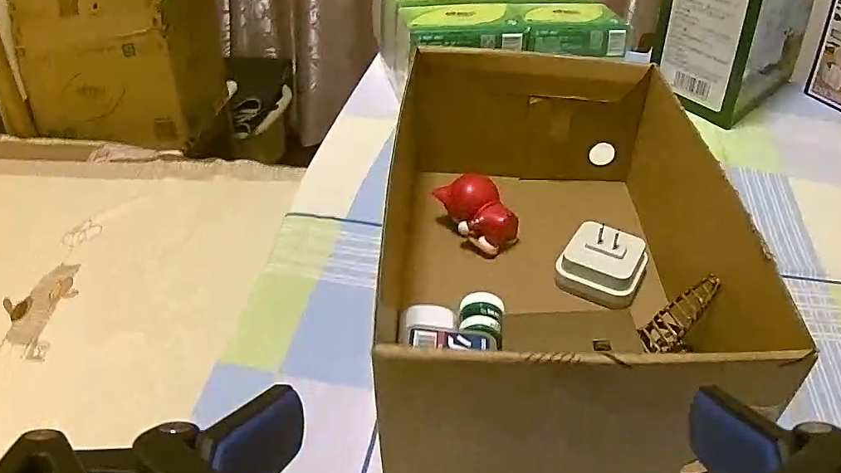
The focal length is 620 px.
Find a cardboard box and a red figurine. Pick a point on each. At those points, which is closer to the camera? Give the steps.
Cardboard box: at (547, 419), depth ≈ 28.1 cm
Red figurine: at (469, 198), depth ≈ 49.7 cm
Comparison: 28.1 < 49.7
Closer: cardboard box
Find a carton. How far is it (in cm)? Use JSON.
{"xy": [119, 48], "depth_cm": 98.7}
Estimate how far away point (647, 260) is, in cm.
51.1
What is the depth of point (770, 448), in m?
0.095
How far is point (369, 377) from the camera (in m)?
0.398
